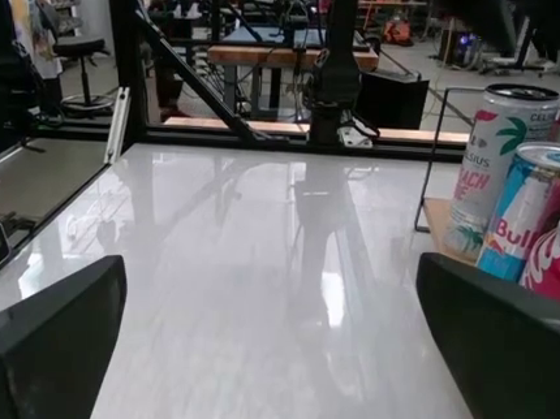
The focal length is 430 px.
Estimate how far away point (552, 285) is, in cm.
21.6
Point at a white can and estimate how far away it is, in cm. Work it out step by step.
Position in the image: (515, 119)
Endpoints: (458, 252), (528, 87)
Apparent size = √((528 − 458)² + (252 − 87)²) = 179 px
Actual size ≈ 16.0 cm
Distance from the camera = focal length × actual size ÷ apparent size = 430 × 16.0 ÷ 179 = 38.4 cm
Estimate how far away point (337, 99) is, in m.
0.728
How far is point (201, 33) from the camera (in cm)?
243.4
